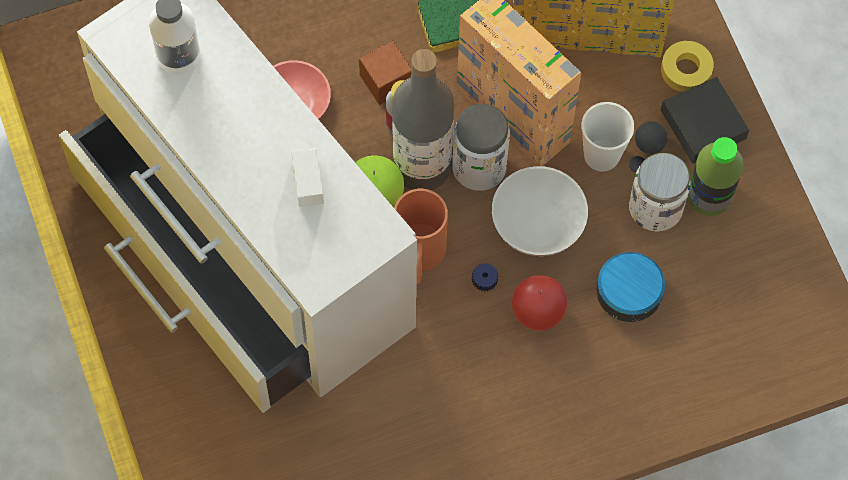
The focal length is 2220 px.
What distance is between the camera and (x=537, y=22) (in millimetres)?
2901

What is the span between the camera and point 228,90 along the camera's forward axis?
2.612 metres

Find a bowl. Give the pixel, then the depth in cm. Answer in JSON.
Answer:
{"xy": [539, 211], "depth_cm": 286.9}

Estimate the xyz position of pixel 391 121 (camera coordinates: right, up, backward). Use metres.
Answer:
(-0.042, 0.153, -2.872)

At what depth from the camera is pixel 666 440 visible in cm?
275.8

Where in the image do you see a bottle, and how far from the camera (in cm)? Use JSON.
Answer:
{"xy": [715, 177], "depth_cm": 277.4}

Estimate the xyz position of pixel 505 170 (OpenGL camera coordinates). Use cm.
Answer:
(10.6, 9.0, -287.6)

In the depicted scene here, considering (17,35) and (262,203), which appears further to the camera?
(17,35)

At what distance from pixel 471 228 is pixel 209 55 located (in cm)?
44.3

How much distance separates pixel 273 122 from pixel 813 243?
0.741 metres

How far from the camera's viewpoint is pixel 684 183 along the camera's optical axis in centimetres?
277.7

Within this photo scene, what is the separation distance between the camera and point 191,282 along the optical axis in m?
2.710

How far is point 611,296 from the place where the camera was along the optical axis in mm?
2792

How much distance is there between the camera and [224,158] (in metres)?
2.578

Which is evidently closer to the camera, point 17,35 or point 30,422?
point 17,35

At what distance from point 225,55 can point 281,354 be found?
39.5cm

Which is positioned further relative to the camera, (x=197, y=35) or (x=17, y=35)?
(x=17, y=35)

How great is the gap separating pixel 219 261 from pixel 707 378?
2.083ft

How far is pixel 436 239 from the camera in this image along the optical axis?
275.8cm
